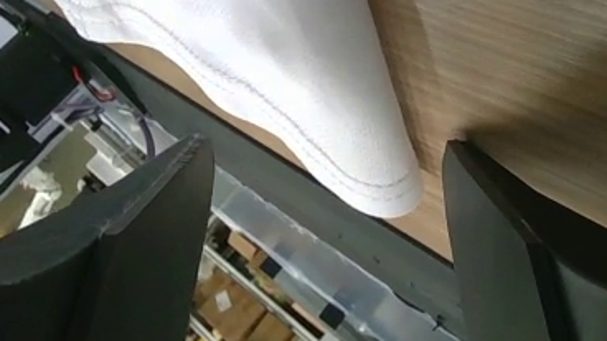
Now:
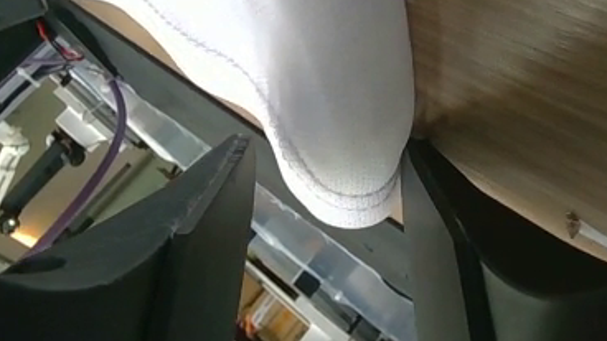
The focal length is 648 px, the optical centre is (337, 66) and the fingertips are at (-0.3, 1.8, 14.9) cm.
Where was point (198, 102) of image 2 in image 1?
[232, 140]
